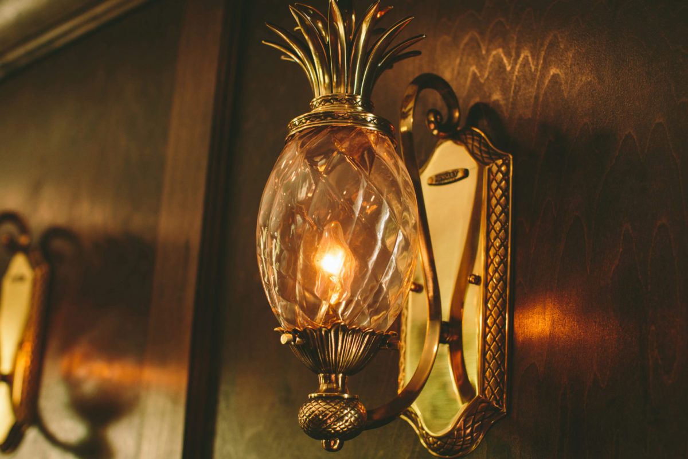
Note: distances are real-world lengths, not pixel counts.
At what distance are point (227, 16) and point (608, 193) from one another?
28.9 inches

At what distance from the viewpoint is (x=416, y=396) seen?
54 centimetres

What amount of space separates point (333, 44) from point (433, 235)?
0.25 m

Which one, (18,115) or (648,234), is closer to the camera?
(648,234)

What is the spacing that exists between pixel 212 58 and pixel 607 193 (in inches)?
28.5

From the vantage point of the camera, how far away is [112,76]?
4.14ft

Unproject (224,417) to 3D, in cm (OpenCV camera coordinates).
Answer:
(-18, 29, 87)

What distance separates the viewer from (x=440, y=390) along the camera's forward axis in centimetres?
60

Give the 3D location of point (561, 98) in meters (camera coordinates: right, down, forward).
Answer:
(0.22, -0.13, 0.58)

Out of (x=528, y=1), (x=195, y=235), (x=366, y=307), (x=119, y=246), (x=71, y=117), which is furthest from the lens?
(x=71, y=117)

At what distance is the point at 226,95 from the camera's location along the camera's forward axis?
0.99m

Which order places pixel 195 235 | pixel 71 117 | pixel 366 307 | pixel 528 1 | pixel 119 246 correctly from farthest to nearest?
1. pixel 71 117
2. pixel 119 246
3. pixel 195 235
4. pixel 528 1
5. pixel 366 307

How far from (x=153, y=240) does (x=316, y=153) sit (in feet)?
2.13

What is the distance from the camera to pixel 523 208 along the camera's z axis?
0.60 metres

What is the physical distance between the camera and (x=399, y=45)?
0.54 meters

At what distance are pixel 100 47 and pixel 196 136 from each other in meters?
0.51

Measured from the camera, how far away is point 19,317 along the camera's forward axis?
49.1 inches

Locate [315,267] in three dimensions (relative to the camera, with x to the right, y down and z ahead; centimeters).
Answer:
(-2, 3, 46)

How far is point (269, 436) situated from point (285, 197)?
46cm

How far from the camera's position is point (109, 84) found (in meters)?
1.26

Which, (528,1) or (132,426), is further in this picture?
(132,426)

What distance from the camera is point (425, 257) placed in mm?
569

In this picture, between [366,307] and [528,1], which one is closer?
[366,307]
